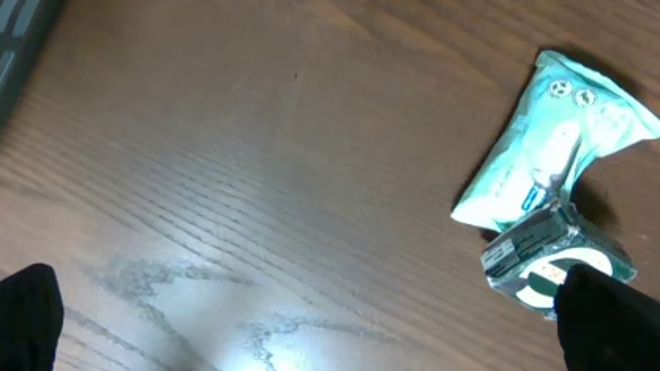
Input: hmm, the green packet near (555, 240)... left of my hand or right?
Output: right
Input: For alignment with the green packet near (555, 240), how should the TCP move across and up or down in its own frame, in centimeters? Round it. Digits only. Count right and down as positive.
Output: [14, 12]
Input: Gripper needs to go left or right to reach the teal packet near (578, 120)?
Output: right
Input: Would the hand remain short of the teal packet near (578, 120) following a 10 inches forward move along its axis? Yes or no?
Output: no
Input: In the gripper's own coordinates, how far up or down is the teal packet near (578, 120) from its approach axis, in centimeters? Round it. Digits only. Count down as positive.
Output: 7
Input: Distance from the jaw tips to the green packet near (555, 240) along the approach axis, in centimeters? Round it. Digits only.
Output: 16
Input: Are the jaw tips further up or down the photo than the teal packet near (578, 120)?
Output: down
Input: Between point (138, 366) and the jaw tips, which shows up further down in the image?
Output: point (138, 366)
